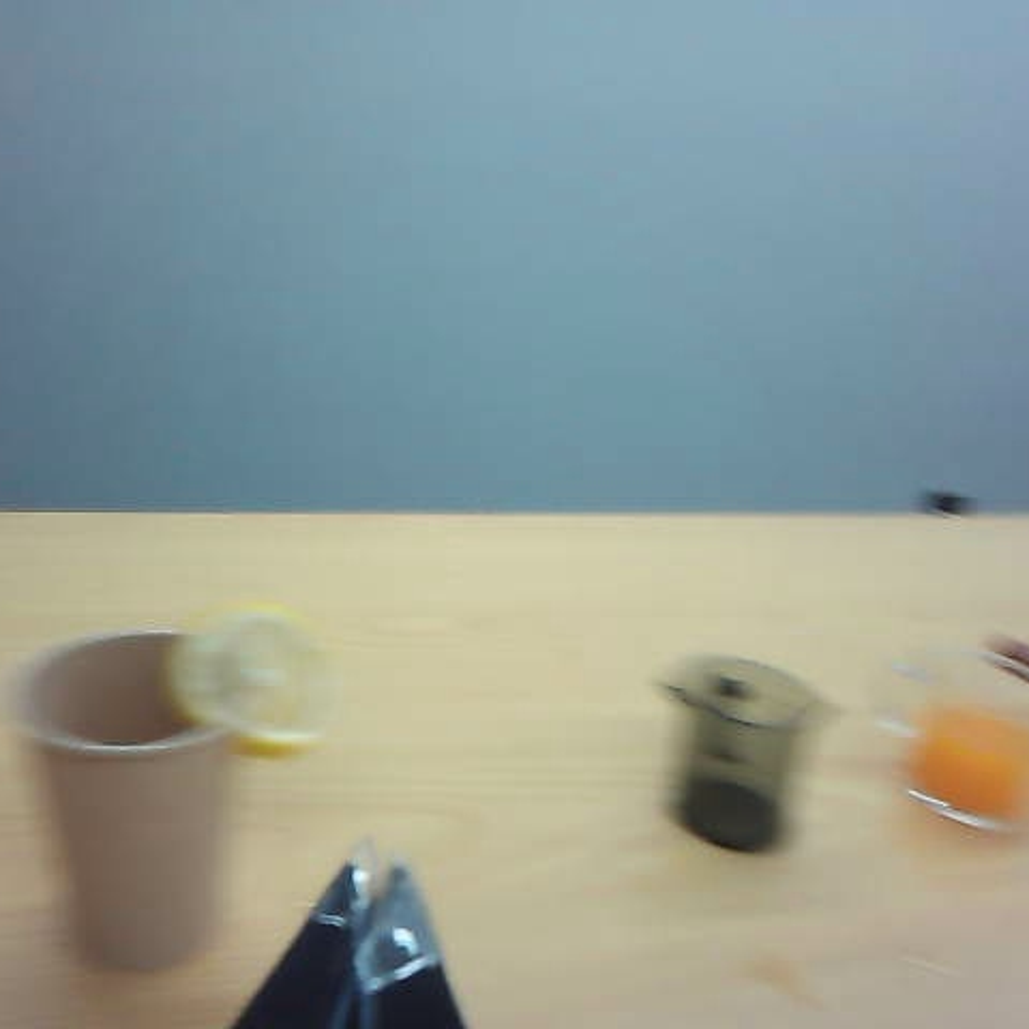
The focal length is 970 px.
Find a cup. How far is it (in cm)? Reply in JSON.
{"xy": [133, 777], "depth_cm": 28.6}
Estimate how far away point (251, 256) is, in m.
0.865
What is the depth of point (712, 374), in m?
1.120
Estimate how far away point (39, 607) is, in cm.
56.2
